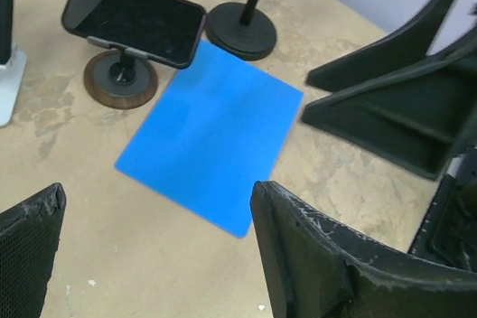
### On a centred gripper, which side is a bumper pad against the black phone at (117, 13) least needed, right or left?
right

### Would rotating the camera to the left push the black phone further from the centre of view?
no

